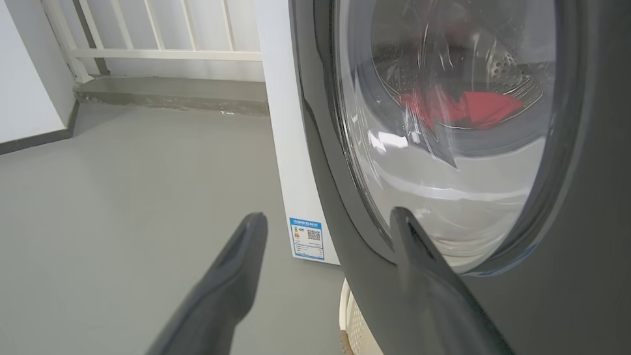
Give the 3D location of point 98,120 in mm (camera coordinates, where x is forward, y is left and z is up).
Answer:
(1235, 823, 215)

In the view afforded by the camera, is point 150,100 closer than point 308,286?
No

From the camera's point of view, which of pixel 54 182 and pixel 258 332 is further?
pixel 54 182

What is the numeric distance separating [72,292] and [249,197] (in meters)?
0.40

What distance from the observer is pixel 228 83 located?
49.56 inches

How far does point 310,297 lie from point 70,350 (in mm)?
411

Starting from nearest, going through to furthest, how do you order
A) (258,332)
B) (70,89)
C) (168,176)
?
(258,332) < (168,176) < (70,89)

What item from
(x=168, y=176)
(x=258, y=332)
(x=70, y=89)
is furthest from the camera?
(x=70, y=89)

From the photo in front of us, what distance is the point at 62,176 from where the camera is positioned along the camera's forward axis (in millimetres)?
983

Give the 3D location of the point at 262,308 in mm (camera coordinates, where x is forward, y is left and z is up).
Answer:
(590, 94, -236)

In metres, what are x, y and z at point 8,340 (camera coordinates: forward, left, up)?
(0.569, 0.537, -0.286)

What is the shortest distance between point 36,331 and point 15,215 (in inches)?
16.92

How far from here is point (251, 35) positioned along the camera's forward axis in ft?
3.45

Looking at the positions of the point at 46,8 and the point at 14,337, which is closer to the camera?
the point at 14,337

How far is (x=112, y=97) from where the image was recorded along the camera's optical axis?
1270mm

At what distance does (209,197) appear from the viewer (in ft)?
2.82

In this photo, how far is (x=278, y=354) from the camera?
0.52m

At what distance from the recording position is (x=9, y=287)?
26.22 inches

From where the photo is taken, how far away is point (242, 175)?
2.998 ft

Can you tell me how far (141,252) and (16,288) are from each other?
0.24 m

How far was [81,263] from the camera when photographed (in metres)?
0.71

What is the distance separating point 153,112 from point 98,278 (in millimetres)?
773

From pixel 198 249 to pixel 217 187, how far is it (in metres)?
0.21
